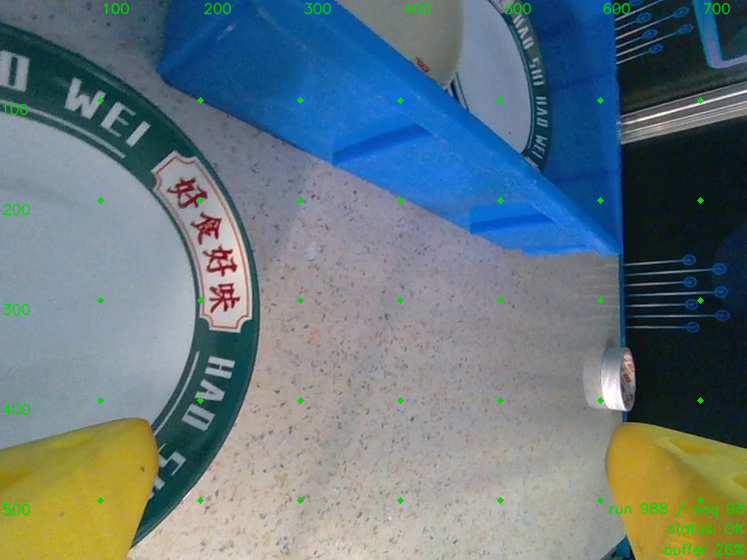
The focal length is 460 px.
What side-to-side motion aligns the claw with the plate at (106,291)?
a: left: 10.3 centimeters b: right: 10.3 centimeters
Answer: a
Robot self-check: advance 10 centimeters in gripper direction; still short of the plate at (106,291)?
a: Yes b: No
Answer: b
